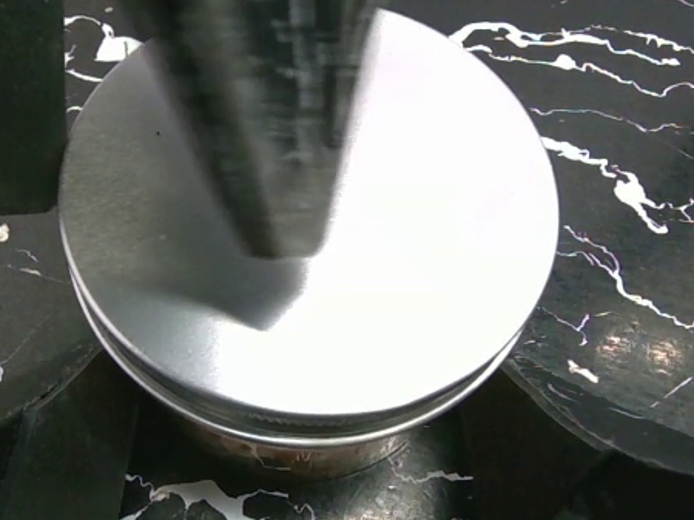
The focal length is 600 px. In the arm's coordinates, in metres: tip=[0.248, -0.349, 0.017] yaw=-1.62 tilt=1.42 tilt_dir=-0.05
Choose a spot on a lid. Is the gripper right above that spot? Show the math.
Lid: pixel (435, 212)
Where the gripper would land: (306, 341)
Error right in the picture: about 0.022 m
Error up in the picture: about -0.004 m
Picture right, in the arm's axes = (cos(yaw), sin(yaw)) = (cos(-1.62), sin(-1.62)) = (-0.049, -0.999)
Picture up, in the arm's axes = (-sin(yaw), cos(yaw)) = (0.999, -0.049)
Move = error right * picture right + error up * picture up = 0.022 * (-0.049, -0.999) + (-0.004) * (0.999, -0.049) = (-0.005, -0.022) m
Goal = tip + move = (0.248, -0.349) + (-0.005, -0.022) = (0.243, -0.371) m
Distance to move = sqrt((-0.005)^2 + (-0.022)^2) = 0.023 m
Lined up (within 0.02 m)? 0.023 >= 0.02, so no
